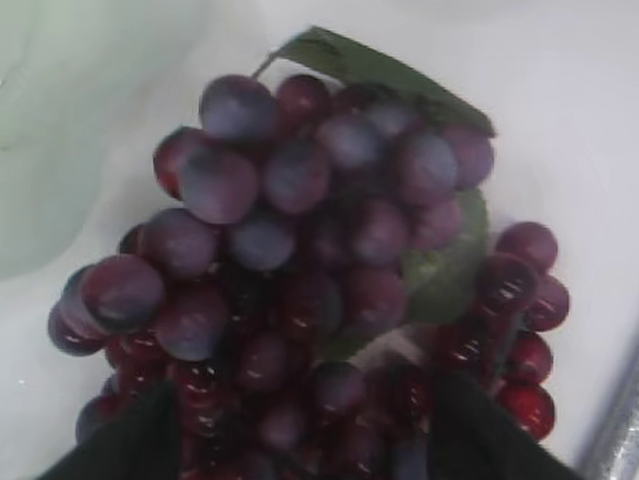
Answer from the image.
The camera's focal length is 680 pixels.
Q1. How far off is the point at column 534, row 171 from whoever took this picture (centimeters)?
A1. 23.6

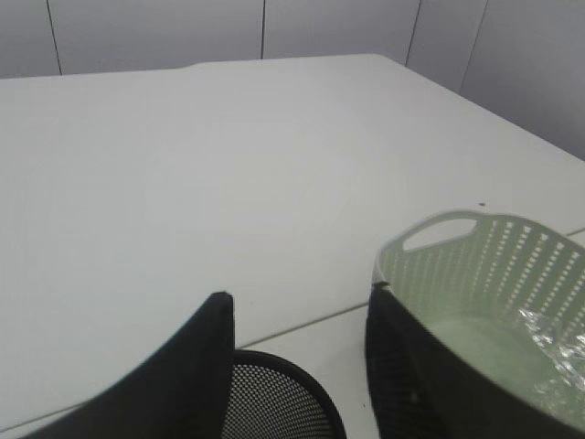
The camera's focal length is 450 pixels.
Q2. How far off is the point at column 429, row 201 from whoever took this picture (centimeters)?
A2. 50.8

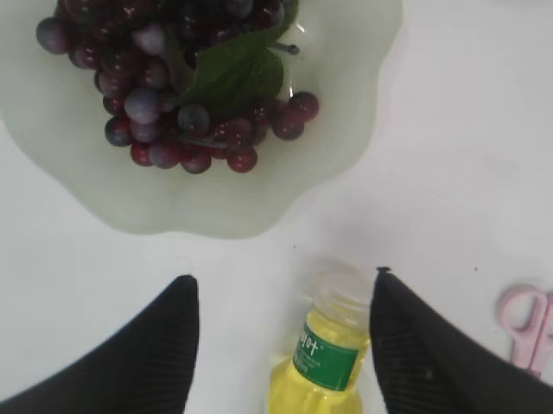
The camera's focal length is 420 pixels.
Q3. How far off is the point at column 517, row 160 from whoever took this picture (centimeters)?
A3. 26.6

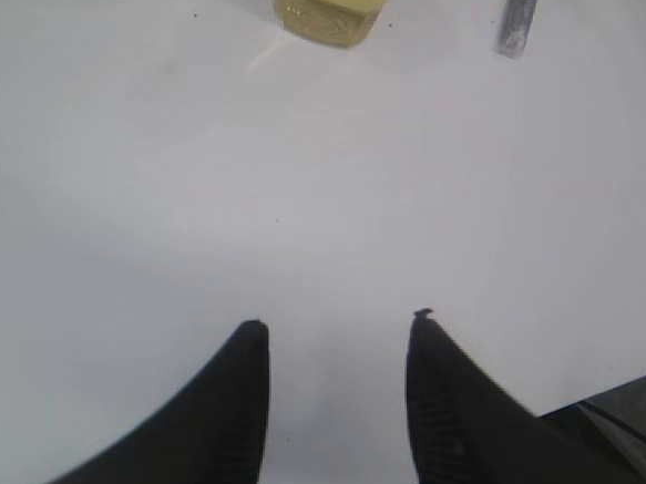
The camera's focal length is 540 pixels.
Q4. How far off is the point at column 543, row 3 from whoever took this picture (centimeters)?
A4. 34.3

